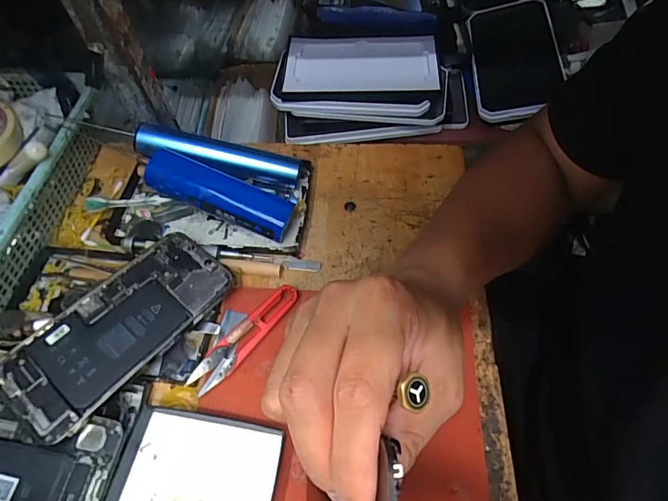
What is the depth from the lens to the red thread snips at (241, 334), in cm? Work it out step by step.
Opposite edges: (295, 289), (196, 395)
Real span across the line of sight ≈ 11.4 cm
Apparent span = √((295 − 196)² + (395 − 289)²) = 145 px
Focal length ≈ 440 px
Depth = focal length × real span / apparent span = 440 × 11.4 / 145 = 34.6 cm
